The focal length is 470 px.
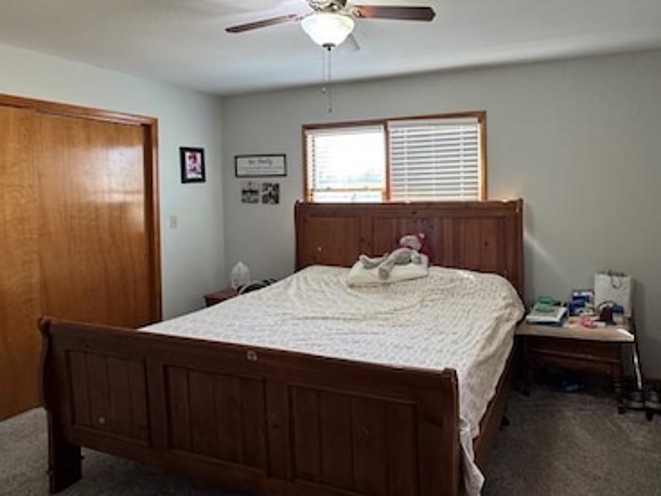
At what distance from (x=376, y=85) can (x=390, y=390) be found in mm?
3016

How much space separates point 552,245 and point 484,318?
1.16 meters

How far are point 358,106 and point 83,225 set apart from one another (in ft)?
7.80

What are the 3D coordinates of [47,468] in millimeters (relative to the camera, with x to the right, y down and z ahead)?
(-1451, 1132, 2891)

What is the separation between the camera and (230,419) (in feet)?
7.15

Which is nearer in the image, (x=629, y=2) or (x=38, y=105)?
(x=629, y=2)

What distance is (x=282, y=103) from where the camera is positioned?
4.57 m

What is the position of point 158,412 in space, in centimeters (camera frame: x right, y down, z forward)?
(-74, 72, 237)

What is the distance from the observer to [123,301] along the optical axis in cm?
422

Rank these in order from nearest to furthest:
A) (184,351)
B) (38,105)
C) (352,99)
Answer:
(184,351), (38,105), (352,99)

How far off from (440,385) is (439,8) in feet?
6.22

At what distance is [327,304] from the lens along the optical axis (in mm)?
3318

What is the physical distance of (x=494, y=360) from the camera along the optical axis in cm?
246

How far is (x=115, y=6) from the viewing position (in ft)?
8.22

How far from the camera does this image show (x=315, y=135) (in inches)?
176

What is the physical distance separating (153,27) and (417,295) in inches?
93.6

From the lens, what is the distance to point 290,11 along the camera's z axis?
2.45 m

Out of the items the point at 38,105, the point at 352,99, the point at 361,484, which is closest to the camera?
the point at 361,484

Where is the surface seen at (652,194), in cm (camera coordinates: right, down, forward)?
(235, -38, 310)

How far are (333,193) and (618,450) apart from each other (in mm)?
2957

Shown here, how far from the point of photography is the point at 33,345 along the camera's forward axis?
3686 millimetres

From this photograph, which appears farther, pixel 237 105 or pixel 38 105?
pixel 237 105
